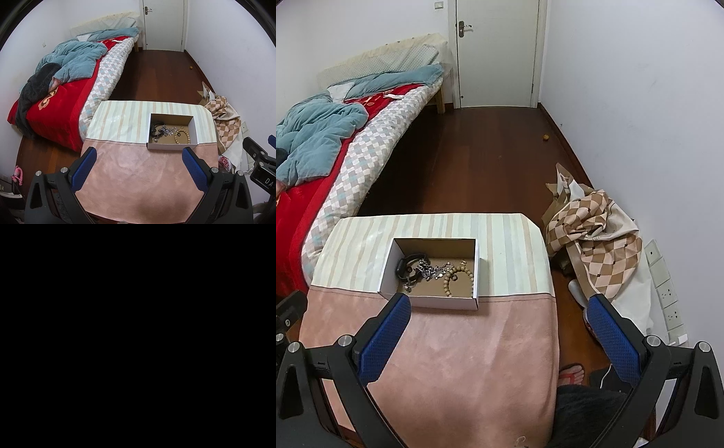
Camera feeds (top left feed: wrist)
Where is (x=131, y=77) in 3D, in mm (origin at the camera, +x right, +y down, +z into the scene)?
(-105, -546, 1396)

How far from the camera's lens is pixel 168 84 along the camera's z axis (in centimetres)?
128.2

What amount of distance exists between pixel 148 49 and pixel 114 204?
8.386 feet

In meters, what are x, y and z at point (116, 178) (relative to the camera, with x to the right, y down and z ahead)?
(-0.084, 0.224, 0.333)

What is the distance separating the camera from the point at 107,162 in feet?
1.205

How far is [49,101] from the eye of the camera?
52.9cm

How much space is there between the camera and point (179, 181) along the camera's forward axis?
30.8 cm

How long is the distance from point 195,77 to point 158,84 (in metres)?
0.641

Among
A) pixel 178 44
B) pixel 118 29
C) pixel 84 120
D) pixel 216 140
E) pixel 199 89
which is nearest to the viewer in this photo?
pixel 216 140

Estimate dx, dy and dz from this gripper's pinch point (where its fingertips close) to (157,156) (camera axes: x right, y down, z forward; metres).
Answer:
(0.071, 0.114, 0.242)

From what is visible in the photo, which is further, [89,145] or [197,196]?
[89,145]

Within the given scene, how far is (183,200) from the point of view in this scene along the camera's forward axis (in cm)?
26.5

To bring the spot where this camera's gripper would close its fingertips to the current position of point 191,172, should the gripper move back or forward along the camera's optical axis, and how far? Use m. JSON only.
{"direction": "back", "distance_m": 0.046}

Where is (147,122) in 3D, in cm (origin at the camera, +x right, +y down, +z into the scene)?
(3.7, 2.3, 46.1)

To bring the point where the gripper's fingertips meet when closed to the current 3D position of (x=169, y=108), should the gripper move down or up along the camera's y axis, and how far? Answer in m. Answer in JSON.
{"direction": "up", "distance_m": 0.076}

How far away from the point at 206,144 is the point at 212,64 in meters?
1.226

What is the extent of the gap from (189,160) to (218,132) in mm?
782

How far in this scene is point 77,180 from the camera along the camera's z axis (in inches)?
2.49

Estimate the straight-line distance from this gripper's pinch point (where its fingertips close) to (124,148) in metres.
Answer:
0.288

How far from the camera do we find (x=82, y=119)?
460mm

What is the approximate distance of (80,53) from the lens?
74.3 cm

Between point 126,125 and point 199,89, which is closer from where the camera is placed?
point 126,125

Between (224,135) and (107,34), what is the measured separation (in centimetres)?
211.3

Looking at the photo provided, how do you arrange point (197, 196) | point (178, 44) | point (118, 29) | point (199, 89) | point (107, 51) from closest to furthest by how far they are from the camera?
1. point (197, 196)
2. point (107, 51)
3. point (199, 89)
4. point (118, 29)
5. point (178, 44)

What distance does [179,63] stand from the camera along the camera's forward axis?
63.96 inches

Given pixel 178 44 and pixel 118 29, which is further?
pixel 178 44

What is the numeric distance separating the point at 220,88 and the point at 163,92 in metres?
0.709
